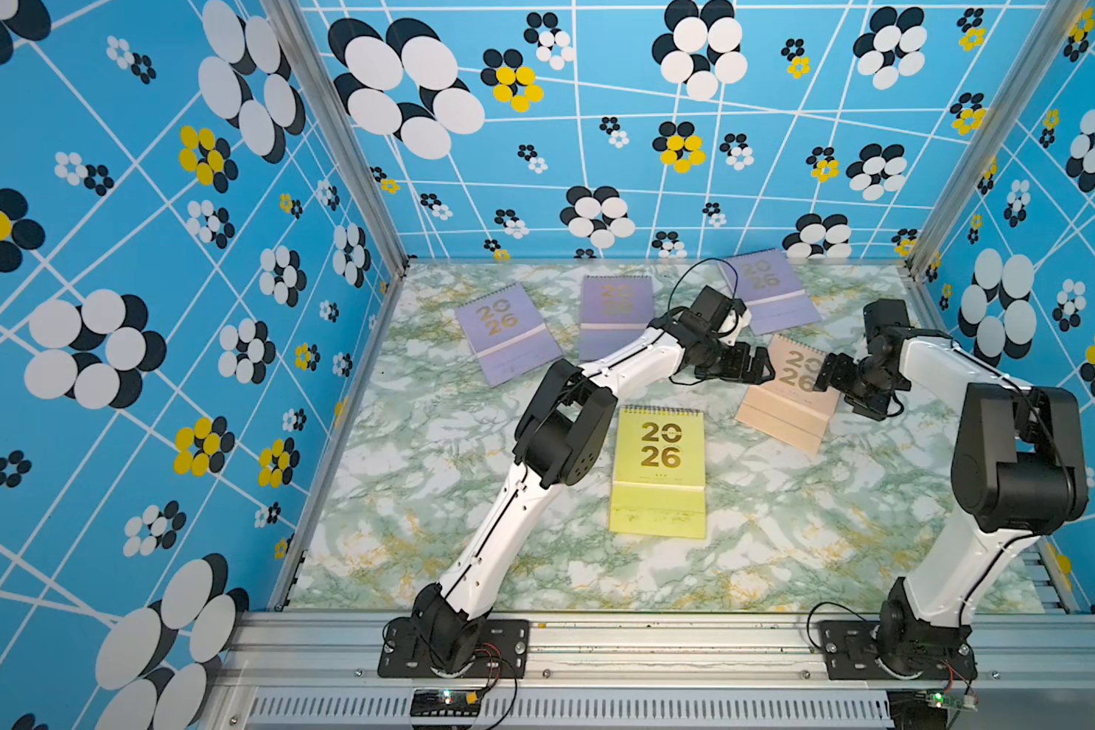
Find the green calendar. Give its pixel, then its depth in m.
(659, 473), 0.896 m
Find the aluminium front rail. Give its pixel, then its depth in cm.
(587, 672), 74.4 cm
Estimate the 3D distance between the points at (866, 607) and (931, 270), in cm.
75.8
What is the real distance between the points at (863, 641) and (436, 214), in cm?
108.0
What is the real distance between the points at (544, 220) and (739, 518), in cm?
71.9
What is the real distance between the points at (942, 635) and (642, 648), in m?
0.385
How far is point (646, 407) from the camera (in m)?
0.982
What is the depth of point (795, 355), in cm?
105.7
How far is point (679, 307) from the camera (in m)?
0.867
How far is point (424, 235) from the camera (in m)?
1.216
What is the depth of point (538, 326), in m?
1.106
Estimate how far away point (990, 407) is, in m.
0.514
